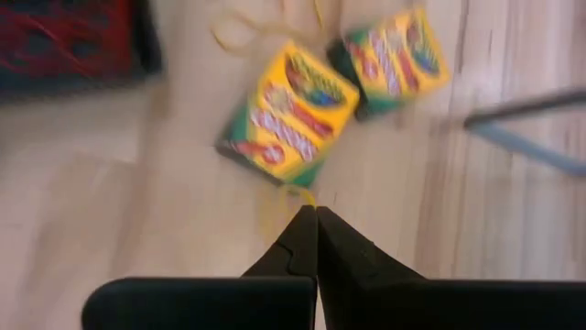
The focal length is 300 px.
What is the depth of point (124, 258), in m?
0.204
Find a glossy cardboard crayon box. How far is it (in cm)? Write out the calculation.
Location: (284, 129)
Opposite edges: (251, 94), (334, 143)
Apparent size = √((334 - 251)² + (143 - 94)²) = 96 px
Physical size ≈ 7.2 cm
Depth = focal length × physical size / apparent size = 300 × 7.2 / 96 = 22.5 cm
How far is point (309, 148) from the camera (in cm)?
22.2
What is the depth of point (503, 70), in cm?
33.7
